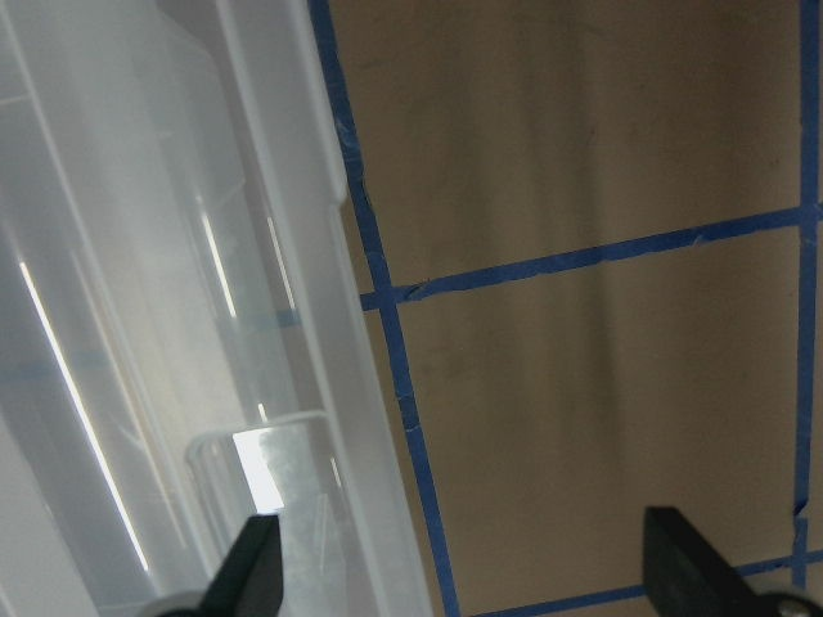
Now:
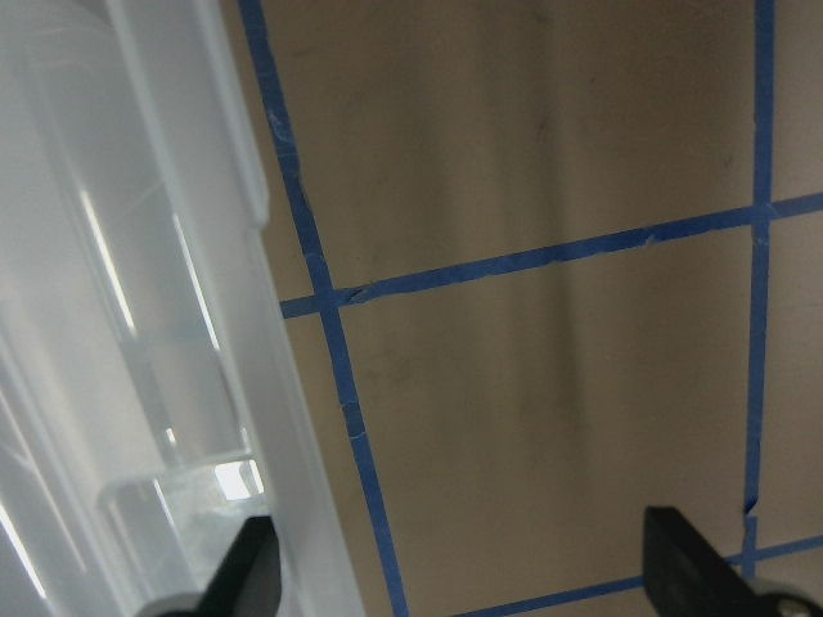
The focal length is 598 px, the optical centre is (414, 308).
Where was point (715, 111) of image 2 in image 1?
[761, 115]
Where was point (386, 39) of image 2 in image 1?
[446, 51]
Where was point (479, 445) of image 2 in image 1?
[528, 440]
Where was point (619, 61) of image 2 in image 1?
[667, 68]
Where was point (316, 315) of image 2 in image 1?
[376, 311]
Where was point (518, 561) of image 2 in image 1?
[566, 557]
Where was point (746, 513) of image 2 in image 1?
[796, 514]
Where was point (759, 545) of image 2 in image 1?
[810, 547]
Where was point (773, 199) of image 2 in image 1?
[819, 200]
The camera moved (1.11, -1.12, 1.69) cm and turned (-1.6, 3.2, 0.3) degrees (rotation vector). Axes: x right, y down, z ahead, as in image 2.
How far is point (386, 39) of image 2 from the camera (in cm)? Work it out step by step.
In image 1: (446, 51)
Lens distortion: small
With the camera's turn undone = (446, 51) rotated by (1.6, -3.2, -0.3) degrees = (411, 31)
Disparity in x = 411 - 386 = 25 px
Pixels from centre = 411 - 414 = -3 px
Depth = (focal length · move right - pixels from centre · move ahead) / disparity = (598 · 1.11 - (-3) · 1.69) / 25 = (663.78 - (-5.07)) / 25 = 668.85 / 25 = 26.8 cm
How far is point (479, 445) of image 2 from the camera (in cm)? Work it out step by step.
In image 1: (528, 440)
Lens distortion: small
With the camera's turn undone = (528, 440) rotated by (1.6, -3.2, -0.3) degrees = (494, 421)
Disparity in y = 421 - 445 = -24 px
Pixels from centre = 421 - 308 = 113 px
Depth = (focal length · move down - pixels from centre · move ahead) / disparity = (598 · (-1.12) - 113 · 1.69) / (-24) = (-669.76 - 190.97) / (-24) = -860.73 / (-24) = 35.9 cm
